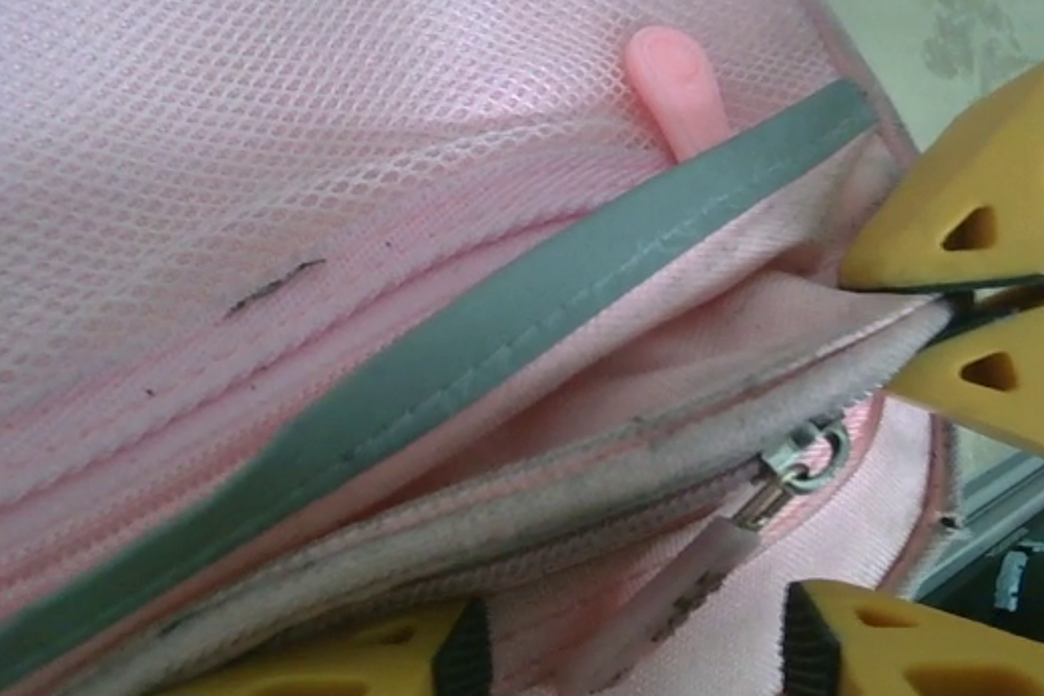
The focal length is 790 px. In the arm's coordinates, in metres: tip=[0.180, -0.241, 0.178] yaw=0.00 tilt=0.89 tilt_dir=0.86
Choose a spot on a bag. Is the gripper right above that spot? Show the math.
Bag: pixel (262, 69)
Going straight down, the gripper lands at: (606, 613)
Error right in the image ≈ -0.040 m
Error up in the image ≈ 0.070 m
Image right, in the arm's axes = (cos(yaw), sin(yaw)) = (cos(0.00), sin(0.00)) = (1.000, 0.000)
Image up, in the arm's axes = (-sin(yaw), cos(yaw)) = (0.000, 1.000)
Move = error right * image right + error up * image up = -0.040 * (1.000, 0.000) + 0.070 * (0.000, 1.000) = (-0.040, 0.070) m
New position = tip + move = (0.180, -0.241) + (-0.040, 0.070) = (0.140, -0.171) m
Distance to move = sqrt((-0.040)^2 + 0.070^2) = 0.081 m
Lined up (within 0.02 m)? 0.081 >= 0.02, so no
